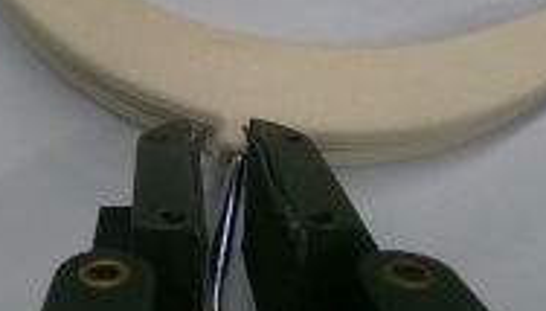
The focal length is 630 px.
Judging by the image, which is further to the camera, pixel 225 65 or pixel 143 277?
pixel 225 65

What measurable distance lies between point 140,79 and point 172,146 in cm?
3.5

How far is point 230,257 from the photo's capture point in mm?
98

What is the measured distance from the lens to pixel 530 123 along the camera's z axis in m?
0.138

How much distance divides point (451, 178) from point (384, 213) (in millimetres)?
16

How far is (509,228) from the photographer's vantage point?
0.128 meters

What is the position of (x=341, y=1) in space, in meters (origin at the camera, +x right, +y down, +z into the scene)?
(0.014, -0.034, 0.143)

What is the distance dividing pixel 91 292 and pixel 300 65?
75mm

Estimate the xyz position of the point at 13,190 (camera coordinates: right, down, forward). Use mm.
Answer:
(-49, 7, 112)

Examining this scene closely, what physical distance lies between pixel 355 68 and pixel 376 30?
0.019 m

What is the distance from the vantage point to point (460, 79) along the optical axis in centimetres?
13.1

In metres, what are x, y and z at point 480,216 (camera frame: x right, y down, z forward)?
(0.038, 0.011, 0.128)

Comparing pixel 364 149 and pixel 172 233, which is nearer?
pixel 172 233

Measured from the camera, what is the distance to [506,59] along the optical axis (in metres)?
0.133

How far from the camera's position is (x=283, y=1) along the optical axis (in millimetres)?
140

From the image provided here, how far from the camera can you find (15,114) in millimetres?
118

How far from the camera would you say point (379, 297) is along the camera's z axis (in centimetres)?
6.7

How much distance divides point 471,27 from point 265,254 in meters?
0.087

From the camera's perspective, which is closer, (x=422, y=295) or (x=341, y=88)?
(x=422, y=295)

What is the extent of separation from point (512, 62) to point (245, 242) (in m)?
0.072

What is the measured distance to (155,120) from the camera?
0.121m

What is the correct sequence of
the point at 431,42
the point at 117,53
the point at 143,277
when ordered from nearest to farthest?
the point at 143,277 < the point at 117,53 < the point at 431,42

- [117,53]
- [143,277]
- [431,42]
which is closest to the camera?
[143,277]
